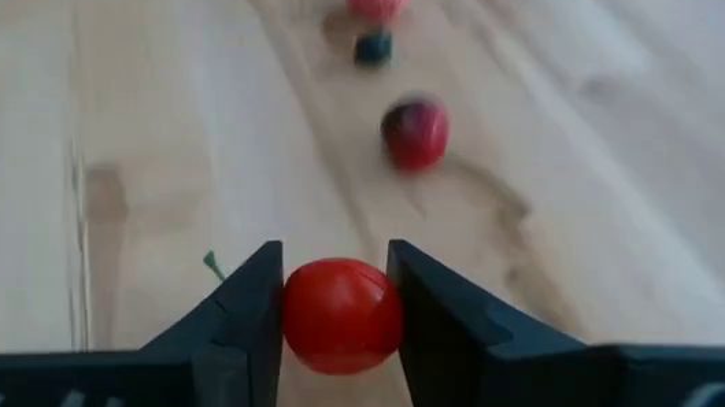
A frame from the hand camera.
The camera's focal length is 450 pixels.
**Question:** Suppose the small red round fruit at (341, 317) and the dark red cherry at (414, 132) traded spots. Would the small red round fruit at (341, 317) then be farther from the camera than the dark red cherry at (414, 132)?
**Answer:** yes

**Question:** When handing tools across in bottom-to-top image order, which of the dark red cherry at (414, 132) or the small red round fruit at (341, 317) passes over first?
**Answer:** the small red round fruit

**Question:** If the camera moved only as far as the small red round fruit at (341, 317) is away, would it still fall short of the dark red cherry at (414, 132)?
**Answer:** yes

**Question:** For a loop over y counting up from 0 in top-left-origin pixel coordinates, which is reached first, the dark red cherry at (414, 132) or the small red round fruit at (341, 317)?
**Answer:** the dark red cherry

